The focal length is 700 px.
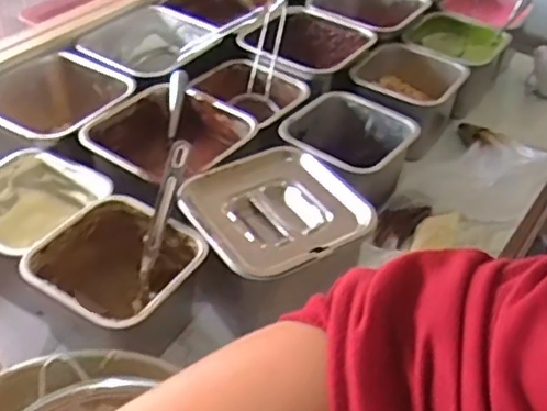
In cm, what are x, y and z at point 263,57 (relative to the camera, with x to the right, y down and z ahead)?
(-1.2, -16.7, 78.0)

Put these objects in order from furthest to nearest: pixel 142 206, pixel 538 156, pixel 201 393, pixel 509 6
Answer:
1. pixel 509 6
2. pixel 538 156
3. pixel 142 206
4. pixel 201 393

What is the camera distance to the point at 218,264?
21.87 inches

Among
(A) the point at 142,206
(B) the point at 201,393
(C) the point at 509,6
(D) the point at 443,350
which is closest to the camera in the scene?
(D) the point at 443,350

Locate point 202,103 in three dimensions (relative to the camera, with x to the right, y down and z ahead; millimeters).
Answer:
(-73, -104, 710)

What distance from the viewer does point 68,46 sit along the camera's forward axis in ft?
2.548

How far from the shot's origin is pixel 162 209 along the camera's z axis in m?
0.584

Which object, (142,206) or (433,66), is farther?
(433,66)

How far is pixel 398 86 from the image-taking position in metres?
0.846

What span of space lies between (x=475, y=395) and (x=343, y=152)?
1.625 feet

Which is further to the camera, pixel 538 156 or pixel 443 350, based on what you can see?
pixel 538 156

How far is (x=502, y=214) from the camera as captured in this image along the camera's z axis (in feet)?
2.442

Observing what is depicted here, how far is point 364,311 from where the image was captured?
30.0 centimetres

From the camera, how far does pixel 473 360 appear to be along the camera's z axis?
0.279m

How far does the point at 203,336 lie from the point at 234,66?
0.330 m

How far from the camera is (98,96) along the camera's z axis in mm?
765

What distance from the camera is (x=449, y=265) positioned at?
0.316 m

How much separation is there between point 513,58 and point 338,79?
349 millimetres

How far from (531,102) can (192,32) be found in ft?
1.454

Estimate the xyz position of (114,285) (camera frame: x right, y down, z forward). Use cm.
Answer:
(-14.0, 7.0, 61.9)

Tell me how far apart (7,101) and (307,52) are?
14.02 inches

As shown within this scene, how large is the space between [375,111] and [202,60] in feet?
0.695

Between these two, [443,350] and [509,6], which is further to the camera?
[509,6]
